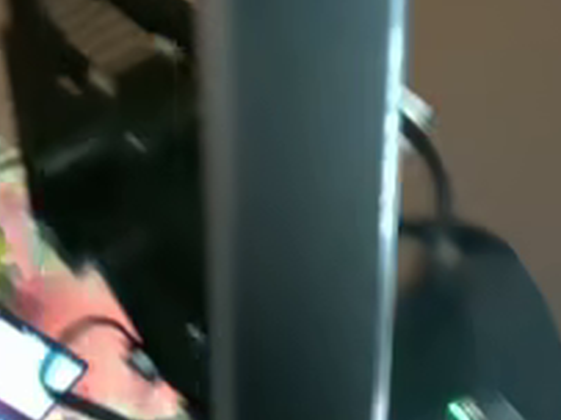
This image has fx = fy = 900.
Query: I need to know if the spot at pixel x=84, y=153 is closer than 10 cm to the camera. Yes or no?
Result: no
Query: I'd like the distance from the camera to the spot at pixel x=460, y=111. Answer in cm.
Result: Maybe 88.0 cm.
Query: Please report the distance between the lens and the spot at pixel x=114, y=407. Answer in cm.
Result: Depth: 275.1 cm.
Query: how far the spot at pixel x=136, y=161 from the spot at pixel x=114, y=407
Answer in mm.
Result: It's about 2610 mm.
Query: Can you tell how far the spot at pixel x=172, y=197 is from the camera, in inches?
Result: 10.9 in.
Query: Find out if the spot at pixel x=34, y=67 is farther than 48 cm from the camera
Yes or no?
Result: no
